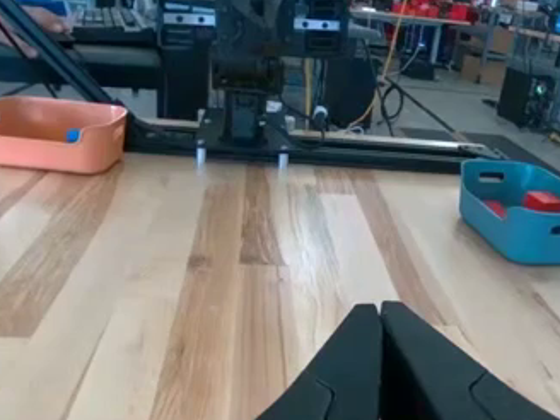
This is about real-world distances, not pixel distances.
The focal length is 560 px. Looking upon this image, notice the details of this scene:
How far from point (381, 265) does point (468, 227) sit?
0.155m

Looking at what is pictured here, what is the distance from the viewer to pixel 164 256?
488 millimetres

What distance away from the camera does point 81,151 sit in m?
0.633

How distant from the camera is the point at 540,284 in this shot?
492 mm

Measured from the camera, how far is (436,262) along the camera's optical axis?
517mm

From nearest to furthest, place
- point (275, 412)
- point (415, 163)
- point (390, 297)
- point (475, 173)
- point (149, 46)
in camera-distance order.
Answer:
point (275, 412) → point (390, 297) → point (475, 173) → point (415, 163) → point (149, 46)

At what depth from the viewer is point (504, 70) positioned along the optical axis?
400.5cm

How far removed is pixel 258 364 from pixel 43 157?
406 mm

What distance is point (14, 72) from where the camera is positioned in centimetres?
93.6

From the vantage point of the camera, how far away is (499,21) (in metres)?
3.877

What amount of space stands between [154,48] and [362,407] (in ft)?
3.704

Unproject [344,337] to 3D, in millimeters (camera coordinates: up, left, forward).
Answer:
(-20, -10, 86)

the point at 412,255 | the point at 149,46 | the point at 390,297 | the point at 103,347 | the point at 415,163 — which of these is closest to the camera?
the point at 103,347

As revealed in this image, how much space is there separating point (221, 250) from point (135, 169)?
230 mm

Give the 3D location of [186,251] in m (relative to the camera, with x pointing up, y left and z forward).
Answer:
(-0.038, 0.081, 0.498)

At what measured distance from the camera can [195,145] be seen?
0.743m

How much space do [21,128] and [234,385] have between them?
47.8cm

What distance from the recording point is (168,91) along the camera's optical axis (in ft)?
3.521

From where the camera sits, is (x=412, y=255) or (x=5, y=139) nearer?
(x=412, y=255)

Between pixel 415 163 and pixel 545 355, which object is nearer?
pixel 545 355

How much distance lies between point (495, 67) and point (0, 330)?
165.25 inches

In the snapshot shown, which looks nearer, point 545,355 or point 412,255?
point 545,355

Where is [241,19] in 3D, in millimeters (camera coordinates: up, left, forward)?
(178, 35, 533)
